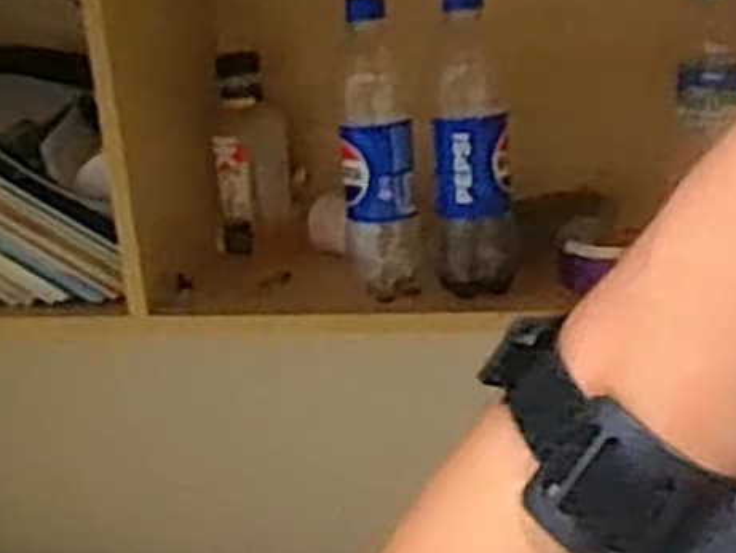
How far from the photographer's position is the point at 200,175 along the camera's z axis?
1035 millimetres

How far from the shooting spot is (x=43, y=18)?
1.05 m

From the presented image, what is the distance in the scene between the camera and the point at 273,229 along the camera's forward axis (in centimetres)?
104.3

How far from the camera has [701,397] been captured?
0.892 feet

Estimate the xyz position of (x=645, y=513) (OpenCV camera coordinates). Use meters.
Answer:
(0.065, 0.056, 0.275)

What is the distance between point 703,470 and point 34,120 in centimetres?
83.7

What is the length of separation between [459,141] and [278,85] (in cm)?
24.6

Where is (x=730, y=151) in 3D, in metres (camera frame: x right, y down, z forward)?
(0.082, -0.029, 0.270)

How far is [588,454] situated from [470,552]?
44 millimetres

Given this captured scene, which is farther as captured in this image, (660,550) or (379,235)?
(379,235)

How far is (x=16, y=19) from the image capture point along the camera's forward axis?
103.0cm

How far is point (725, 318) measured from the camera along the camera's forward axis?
267 millimetres

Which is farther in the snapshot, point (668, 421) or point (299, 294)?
point (299, 294)

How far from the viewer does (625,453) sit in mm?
278

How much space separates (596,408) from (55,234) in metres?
0.78

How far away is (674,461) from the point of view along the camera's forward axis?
275mm

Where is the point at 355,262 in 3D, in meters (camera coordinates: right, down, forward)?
(-0.011, -0.011, 0.938)

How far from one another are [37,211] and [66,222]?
28 mm

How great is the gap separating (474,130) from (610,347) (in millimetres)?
598

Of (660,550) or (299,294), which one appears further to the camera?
(299,294)

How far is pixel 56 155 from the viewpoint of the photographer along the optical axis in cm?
100.1
